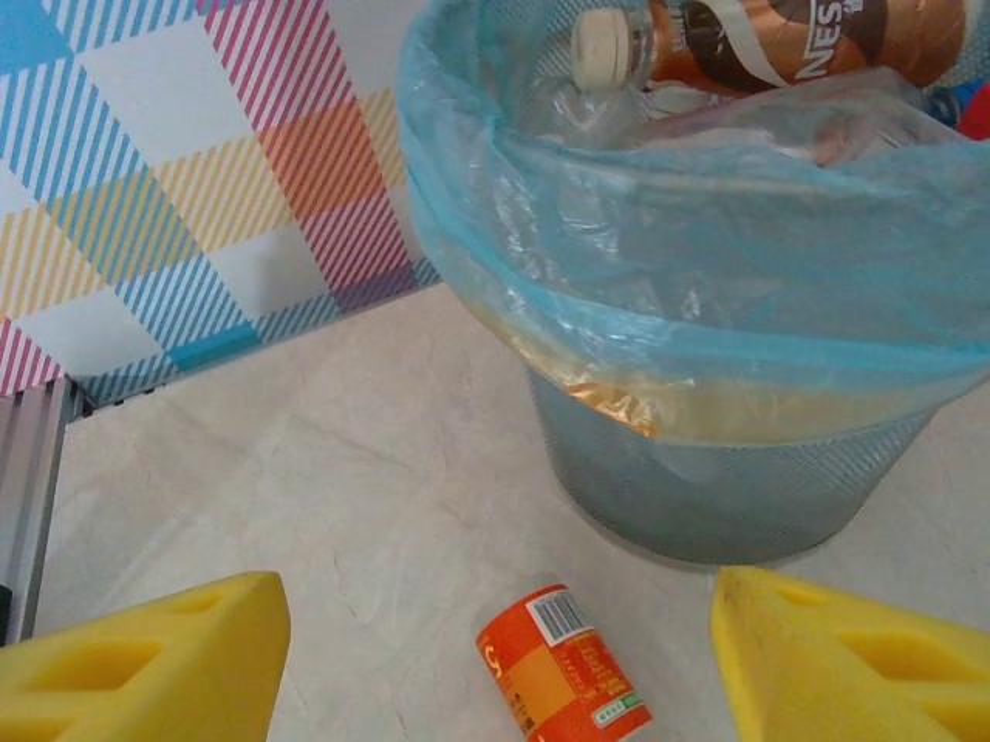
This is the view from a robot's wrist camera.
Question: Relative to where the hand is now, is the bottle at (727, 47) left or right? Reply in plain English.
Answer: Going by the photo, right.

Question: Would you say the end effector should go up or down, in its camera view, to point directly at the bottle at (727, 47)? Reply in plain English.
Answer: Needs to go up.

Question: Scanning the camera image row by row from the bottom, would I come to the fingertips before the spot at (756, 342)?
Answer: Yes.

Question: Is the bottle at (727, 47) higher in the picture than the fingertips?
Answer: Yes.

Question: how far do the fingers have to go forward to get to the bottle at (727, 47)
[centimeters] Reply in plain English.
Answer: Roughly 21.8 cm ahead of the tips.

